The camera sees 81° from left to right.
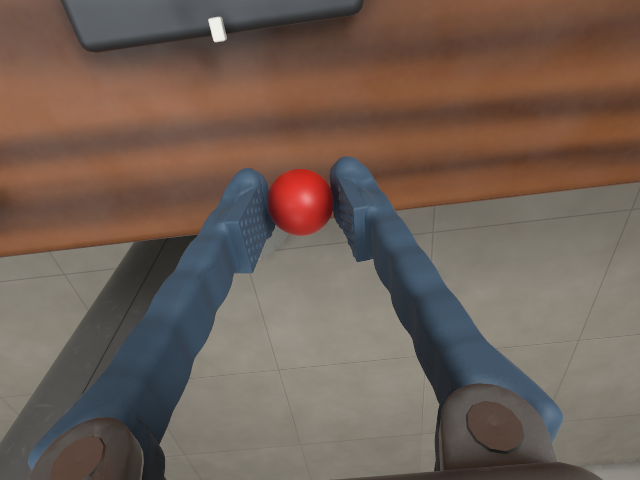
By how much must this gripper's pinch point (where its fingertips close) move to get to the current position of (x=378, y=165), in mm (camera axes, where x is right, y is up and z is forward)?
(45, 26, 59)

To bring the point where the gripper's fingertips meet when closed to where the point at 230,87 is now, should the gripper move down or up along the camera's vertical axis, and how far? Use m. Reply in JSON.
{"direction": "up", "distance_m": 0.063}

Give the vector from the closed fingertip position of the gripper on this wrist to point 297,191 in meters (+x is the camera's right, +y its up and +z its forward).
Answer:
(0.000, -0.001, -0.024)

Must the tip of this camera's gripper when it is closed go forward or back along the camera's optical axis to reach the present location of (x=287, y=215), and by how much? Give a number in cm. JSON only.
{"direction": "back", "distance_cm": 2.2}

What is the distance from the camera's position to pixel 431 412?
1.748m

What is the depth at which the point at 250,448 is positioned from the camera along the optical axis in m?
1.894

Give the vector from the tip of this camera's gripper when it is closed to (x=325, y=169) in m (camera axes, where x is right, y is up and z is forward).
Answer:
(0.012, 0.023, 0.060)

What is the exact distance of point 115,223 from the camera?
0.254 metres

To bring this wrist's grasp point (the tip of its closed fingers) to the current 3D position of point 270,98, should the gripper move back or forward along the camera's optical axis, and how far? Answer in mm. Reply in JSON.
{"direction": "forward", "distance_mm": 35}

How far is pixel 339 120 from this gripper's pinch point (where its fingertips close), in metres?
0.068

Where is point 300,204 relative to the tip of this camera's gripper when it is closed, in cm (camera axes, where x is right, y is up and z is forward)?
(0.1, -0.6, -2.4)

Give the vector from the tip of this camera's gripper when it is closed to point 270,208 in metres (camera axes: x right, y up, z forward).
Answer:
(-0.012, -0.007, -0.017)

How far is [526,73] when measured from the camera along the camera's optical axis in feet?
0.676

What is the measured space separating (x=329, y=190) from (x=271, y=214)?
0.027m

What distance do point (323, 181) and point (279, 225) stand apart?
2.6cm

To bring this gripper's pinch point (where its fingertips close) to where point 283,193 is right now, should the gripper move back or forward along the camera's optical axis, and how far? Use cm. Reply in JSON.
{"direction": "back", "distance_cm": 2.2}

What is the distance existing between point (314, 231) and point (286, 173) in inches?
1.07

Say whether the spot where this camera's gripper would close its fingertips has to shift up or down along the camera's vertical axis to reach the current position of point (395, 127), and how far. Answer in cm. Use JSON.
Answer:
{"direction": "up", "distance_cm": 4.6}

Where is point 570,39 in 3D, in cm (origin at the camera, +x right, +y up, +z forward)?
(13.1, 10.5, 19.7)

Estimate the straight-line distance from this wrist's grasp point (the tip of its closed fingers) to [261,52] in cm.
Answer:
8.3
